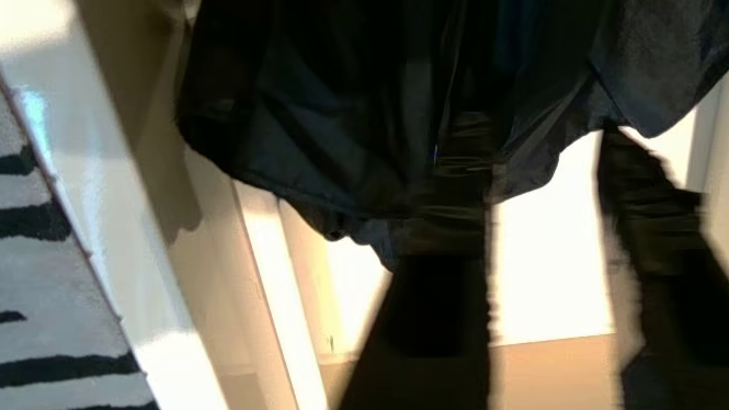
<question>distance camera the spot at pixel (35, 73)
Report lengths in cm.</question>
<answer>~16.1 cm</answer>
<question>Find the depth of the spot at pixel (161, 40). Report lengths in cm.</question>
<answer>~19.0 cm</answer>
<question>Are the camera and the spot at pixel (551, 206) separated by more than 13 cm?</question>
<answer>Yep</answer>
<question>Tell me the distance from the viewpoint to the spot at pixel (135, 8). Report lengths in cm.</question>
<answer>~17.7 cm</answer>
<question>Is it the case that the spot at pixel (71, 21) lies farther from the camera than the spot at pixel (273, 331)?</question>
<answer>Nope</answer>
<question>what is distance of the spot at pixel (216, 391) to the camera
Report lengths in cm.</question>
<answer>~21.8 cm</answer>
